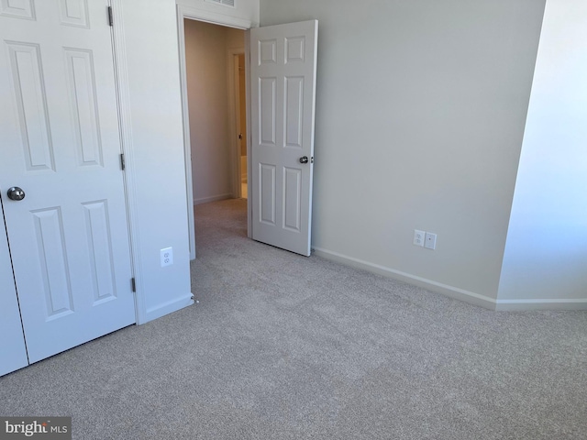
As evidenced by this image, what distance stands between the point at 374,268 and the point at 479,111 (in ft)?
4.90

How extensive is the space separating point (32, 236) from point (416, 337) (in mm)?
2262

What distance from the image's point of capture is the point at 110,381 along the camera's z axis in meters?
2.04

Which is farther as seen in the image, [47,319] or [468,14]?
[468,14]

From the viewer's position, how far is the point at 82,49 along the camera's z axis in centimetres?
207

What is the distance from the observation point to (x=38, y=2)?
1892 millimetres

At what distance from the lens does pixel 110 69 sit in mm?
2188

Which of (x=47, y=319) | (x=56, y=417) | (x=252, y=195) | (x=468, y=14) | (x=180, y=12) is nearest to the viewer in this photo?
(x=56, y=417)

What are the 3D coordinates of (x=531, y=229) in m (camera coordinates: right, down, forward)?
(1.64, 0.07, 2.73)

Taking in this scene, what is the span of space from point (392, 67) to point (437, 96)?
44cm

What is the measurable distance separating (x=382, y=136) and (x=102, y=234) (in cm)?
217

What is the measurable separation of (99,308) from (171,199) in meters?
0.80

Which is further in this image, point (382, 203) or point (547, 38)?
point (382, 203)

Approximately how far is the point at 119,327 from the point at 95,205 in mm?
801

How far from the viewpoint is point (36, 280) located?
2.10 m

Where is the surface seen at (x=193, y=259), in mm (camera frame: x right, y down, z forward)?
(-930, 373, 3711)

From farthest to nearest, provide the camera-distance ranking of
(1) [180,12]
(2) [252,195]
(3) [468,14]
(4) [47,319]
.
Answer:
(2) [252,195], (1) [180,12], (3) [468,14], (4) [47,319]

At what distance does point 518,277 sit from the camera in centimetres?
282

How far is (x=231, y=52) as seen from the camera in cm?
560

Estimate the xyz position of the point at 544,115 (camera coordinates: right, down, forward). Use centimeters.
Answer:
(159, -66, 251)

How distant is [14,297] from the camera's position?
6.70 feet

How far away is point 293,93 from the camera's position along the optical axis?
3525 millimetres
